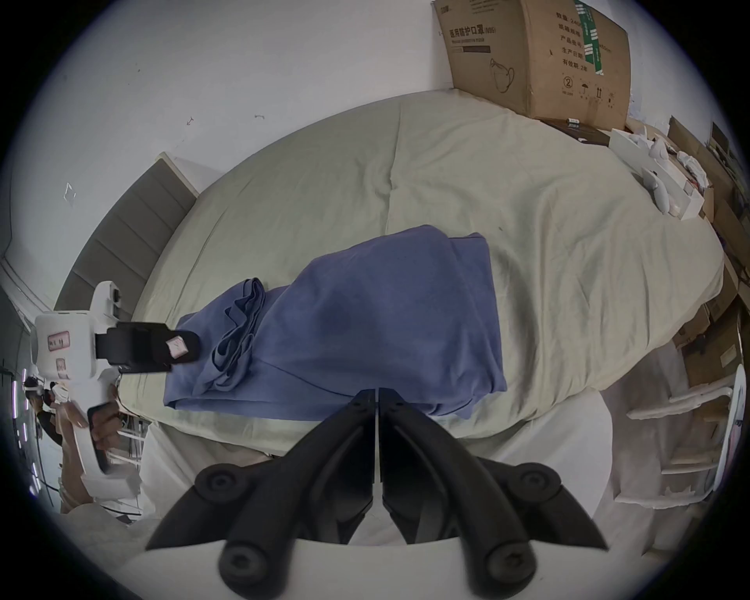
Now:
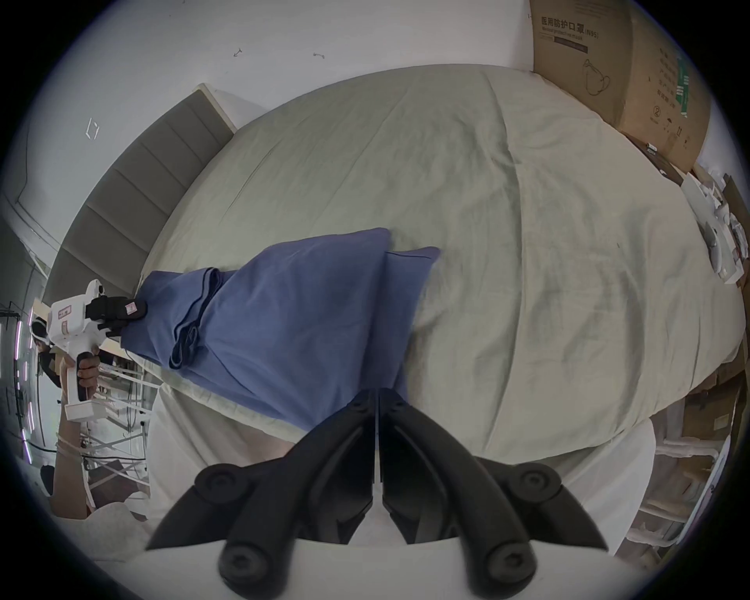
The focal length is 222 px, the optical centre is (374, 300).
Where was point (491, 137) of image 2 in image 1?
[380, 171]
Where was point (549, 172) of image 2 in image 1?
[427, 186]
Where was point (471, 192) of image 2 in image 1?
[350, 227]
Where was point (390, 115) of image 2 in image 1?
[307, 170]
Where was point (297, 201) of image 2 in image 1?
[235, 261]
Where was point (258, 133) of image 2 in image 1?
[214, 197]
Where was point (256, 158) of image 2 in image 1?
[211, 224]
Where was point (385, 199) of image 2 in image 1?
[289, 249]
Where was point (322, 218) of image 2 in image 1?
[249, 272]
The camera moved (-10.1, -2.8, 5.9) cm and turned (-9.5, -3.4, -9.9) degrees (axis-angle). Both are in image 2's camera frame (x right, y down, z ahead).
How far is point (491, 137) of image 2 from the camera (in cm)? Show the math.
Same point in image 1: (380, 171)
Lens distortion: too large to triangulate
Depth by eye ≈ 24.3 cm
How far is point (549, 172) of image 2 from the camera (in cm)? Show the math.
Same point in image 1: (427, 186)
Lens distortion: too large to triangulate
Depth by eye ≈ 19.5 cm
